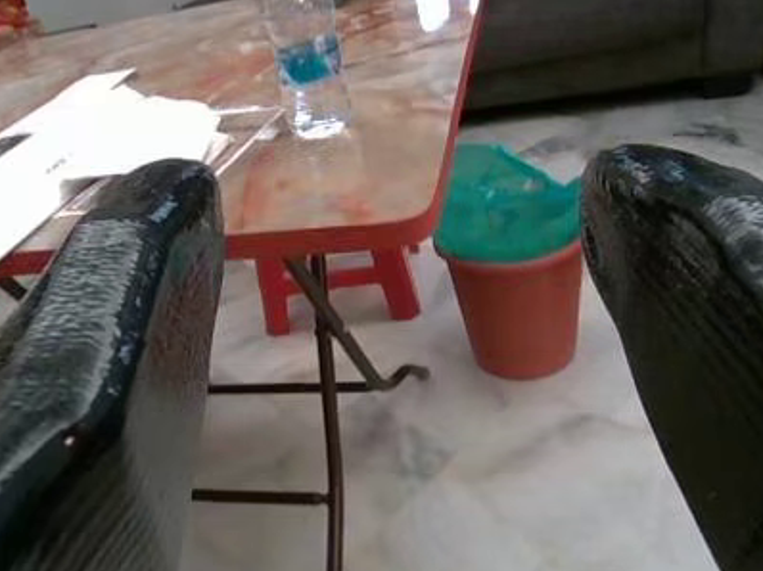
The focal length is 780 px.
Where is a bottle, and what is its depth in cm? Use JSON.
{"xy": [300, 8], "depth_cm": 54.3}
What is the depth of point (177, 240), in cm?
7.3
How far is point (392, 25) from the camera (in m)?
0.855
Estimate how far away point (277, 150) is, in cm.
57.0
